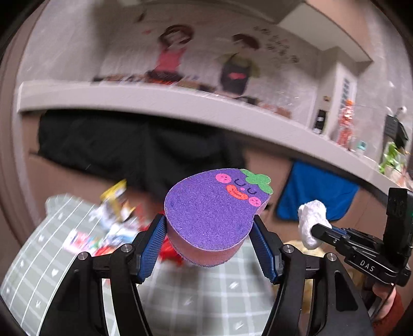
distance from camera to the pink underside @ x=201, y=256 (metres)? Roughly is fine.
Its depth is about 0.09 m.
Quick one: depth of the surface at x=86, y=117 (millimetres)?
Its depth is about 284 mm.
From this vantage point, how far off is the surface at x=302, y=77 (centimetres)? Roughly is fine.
Maybe 74 cm.
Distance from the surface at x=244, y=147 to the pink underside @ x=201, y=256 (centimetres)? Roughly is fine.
It comes to 28 cm.
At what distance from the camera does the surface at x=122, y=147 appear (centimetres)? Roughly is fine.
The surface at x=122, y=147 sits about 31 cm away.
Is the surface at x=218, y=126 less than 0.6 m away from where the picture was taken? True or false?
true
